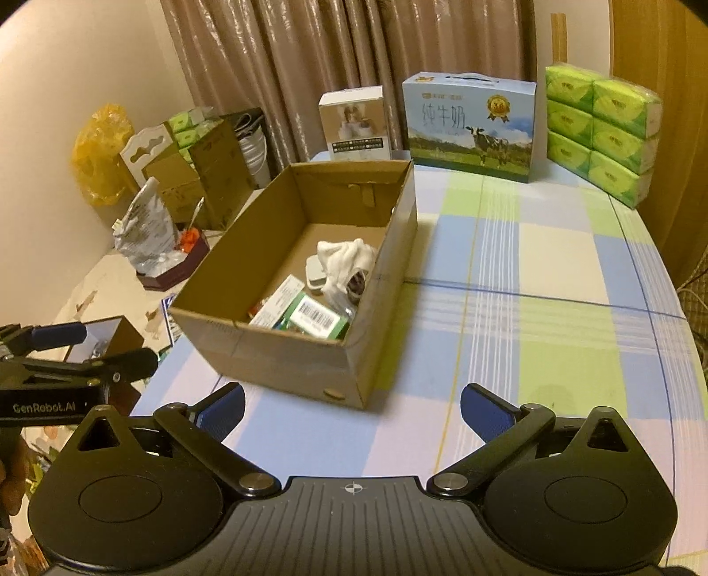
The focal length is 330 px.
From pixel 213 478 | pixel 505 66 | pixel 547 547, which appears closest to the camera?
pixel 547 547

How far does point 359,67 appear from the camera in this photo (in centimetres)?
124.3

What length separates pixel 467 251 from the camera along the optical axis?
0.498m

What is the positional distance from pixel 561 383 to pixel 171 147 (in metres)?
1.639

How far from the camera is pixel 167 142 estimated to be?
4.211 ft

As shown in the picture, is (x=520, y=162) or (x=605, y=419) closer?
(x=605, y=419)

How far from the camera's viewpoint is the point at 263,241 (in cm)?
49.3

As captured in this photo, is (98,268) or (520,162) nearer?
(520,162)

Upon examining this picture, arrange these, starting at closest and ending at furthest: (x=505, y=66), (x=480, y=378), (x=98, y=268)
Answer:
(x=480, y=378) < (x=505, y=66) < (x=98, y=268)

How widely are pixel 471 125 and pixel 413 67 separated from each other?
0.954m

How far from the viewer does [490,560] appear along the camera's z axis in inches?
1.42

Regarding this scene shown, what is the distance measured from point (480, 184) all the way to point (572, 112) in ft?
0.954

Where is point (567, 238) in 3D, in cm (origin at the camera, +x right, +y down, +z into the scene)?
(37.0, -11.7, 47.6)

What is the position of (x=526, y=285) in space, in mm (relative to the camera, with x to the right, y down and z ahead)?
(250, -31, 431)

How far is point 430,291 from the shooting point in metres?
0.457

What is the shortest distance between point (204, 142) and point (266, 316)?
1062 mm

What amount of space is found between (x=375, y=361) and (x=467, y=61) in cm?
144.7

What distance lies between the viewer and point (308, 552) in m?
0.040

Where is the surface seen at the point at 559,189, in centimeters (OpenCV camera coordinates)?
(43.8, -24.8, 57.3)

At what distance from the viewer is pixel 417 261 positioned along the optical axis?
502 mm

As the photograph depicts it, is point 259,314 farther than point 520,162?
No

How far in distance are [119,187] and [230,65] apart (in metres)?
0.892

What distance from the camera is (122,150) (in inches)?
42.28
